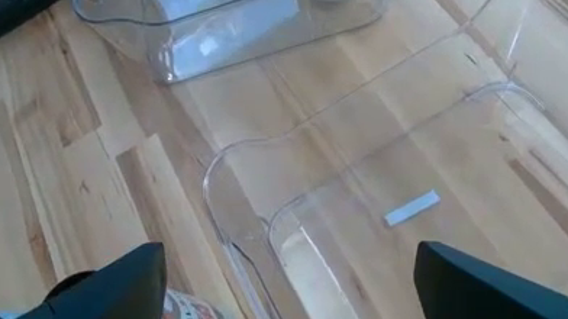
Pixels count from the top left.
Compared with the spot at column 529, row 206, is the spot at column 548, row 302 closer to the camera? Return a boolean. true
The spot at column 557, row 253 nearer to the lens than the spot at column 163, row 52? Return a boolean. true
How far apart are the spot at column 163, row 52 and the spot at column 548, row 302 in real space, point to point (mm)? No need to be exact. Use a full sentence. Measured point to point, the spot at column 163, row 52 and the spot at column 548, row 302 are 429 mm apart.
